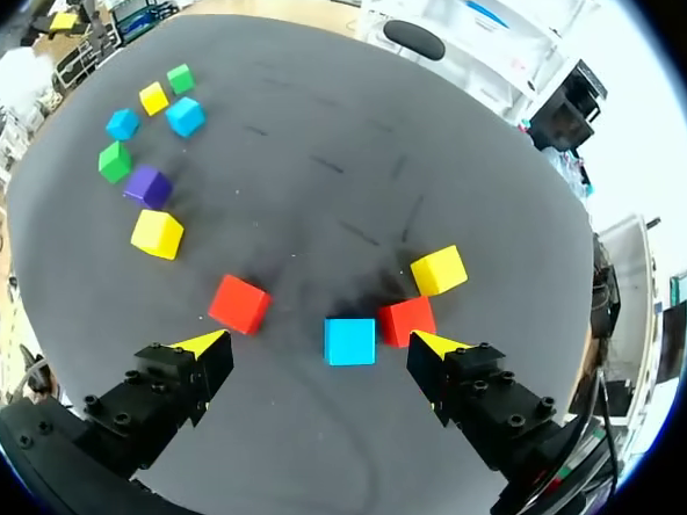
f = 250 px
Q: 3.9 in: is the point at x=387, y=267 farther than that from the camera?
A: yes
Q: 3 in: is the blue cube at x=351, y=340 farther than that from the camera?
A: yes
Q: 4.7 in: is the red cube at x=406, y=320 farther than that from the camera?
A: yes
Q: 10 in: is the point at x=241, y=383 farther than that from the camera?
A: no
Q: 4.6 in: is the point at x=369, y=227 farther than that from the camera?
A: yes
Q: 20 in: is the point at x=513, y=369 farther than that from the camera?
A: no
